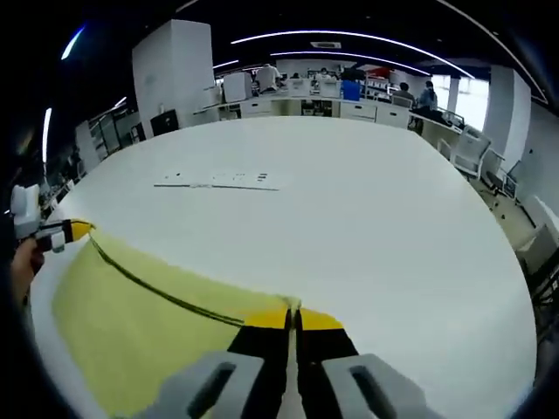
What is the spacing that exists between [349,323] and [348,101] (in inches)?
81.90

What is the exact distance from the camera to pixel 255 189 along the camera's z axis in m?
0.268

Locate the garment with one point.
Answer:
(131, 314)

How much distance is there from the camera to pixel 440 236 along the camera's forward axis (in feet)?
0.588

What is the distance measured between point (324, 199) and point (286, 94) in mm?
2345

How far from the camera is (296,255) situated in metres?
0.177

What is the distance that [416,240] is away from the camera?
0.589 feet

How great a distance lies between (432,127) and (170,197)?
304.0 cm

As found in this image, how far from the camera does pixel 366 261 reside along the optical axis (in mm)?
166

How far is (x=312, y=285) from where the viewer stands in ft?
0.499

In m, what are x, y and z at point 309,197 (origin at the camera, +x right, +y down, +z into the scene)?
(0.027, -0.035, 0.248)

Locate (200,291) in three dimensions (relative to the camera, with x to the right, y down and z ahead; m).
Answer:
(-0.079, 0.060, 0.141)

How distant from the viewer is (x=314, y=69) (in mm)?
4300

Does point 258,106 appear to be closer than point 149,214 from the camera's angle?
No

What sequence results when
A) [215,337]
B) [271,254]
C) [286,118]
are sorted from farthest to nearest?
[286,118], [271,254], [215,337]

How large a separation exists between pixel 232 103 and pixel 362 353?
7.930ft

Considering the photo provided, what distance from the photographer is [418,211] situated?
218mm

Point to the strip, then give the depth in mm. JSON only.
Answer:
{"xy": [217, 181], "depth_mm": 300}

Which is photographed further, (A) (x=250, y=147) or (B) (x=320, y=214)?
(A) (x=250, y=147)
